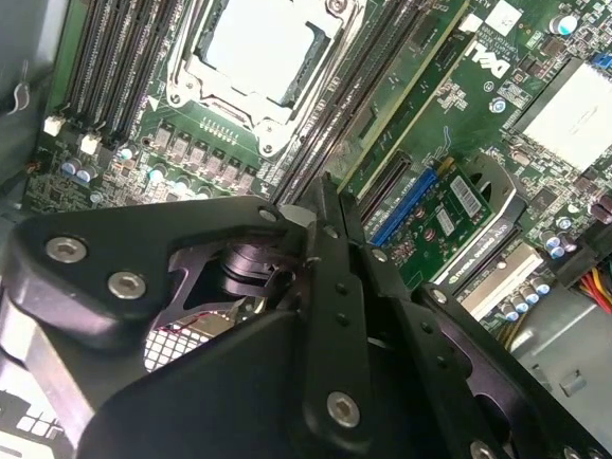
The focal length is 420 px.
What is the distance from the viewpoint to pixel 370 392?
0.233 ft

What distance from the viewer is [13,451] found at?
165 mm

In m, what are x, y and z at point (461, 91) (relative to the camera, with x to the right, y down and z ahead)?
(0.080, -0.071, 0.216)

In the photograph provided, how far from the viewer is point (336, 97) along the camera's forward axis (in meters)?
0.219

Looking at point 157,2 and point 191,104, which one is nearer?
point 157,2

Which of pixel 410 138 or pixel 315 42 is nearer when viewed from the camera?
pixel 315 42

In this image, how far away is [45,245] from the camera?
71mm

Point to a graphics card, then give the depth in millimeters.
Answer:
(461, 202), 197 millimeters

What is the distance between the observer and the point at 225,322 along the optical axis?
27.9 centimetres

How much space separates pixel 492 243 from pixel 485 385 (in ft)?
0.304

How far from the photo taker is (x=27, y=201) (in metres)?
0.261

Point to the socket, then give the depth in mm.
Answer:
(254, 39), 200 mm

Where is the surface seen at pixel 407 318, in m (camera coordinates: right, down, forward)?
(0.023, 0.021, 0.097)

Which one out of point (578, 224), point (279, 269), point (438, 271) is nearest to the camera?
point (279, 269)

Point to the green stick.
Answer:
[413, 76]

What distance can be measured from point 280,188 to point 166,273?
0.561 ft

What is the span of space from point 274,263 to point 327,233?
0.022 meters

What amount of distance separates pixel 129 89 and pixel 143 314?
0.186 m

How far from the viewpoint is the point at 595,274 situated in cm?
23.9

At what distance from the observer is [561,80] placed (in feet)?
0.670
